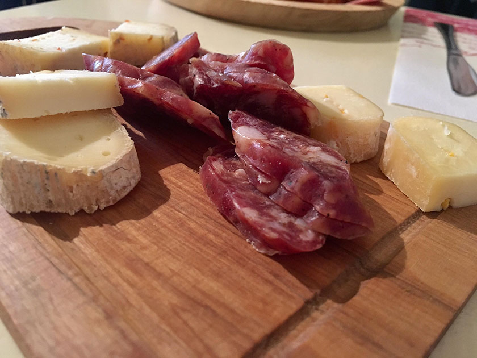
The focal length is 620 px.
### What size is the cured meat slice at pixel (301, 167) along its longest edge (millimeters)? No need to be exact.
It's about 64 millimetres long.

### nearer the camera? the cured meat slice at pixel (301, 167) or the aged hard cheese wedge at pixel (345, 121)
The cured meat slice is the nearer one.

